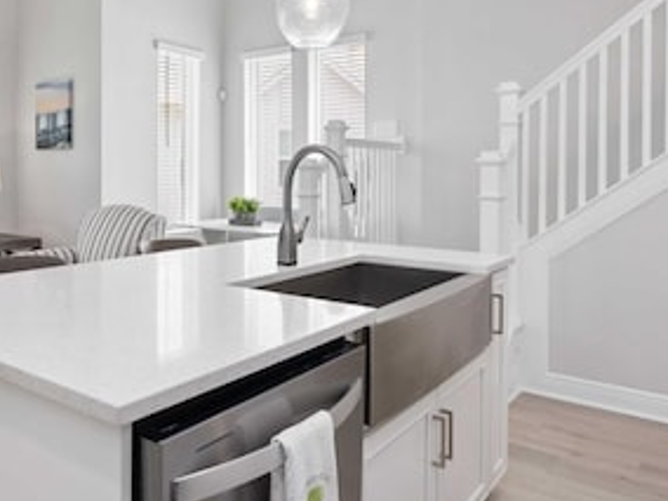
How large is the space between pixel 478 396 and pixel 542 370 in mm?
1732

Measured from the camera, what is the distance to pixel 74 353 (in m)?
1.07

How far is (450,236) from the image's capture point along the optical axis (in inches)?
208

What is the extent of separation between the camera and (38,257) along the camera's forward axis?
2.23m

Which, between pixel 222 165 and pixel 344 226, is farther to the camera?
pixel 222 165

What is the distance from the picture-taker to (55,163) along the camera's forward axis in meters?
5.45

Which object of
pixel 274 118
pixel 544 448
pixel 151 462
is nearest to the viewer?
pixel 151 462

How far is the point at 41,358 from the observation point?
3.41ft

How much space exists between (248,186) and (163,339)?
5422mm

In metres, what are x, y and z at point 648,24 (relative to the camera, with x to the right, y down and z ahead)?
(1.60, -1.20, 3.51)

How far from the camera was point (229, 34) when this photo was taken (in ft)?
20.8

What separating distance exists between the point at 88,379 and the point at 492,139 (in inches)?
173

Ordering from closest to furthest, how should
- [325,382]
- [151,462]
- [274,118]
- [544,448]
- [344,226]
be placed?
[151,462] → [325,382] → [544,448] → [344,226] → [274,118]

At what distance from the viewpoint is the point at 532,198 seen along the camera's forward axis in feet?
15.5

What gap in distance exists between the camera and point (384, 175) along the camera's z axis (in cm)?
541

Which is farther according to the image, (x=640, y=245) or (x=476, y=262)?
(x=640, y=245)

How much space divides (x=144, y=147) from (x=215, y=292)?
169 inches

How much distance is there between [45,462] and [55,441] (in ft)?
0.16

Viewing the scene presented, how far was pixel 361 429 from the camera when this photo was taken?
148cm

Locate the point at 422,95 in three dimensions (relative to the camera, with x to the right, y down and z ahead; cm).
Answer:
(68, -127, 522)

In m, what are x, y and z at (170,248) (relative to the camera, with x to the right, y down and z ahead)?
(-0.77, -0.01, 2.89)

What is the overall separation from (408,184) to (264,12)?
2366 millimetres

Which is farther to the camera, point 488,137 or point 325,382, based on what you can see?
point 488,137
